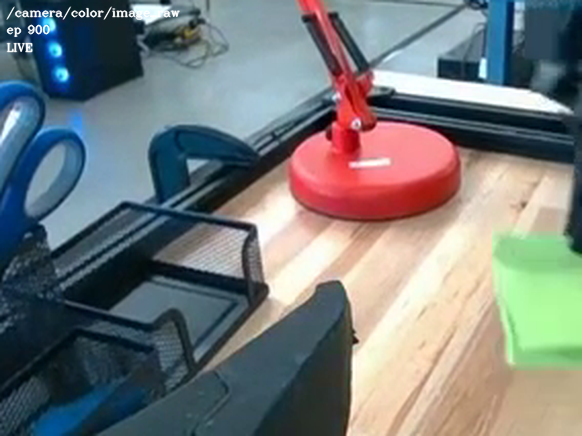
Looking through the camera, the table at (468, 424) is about 33 cm away.
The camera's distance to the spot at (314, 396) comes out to 8 cm.
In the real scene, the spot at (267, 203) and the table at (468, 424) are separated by 29 cm, point to point.
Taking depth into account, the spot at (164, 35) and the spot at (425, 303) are 405 cm apart.
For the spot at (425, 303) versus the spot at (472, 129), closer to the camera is the spot at (425, 303).
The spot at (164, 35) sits 422 cm from the camera.
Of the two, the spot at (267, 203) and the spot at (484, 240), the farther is the spot at (267, 203).
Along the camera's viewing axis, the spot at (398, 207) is 52 cm out.
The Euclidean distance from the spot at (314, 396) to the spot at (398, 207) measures 45 cm.
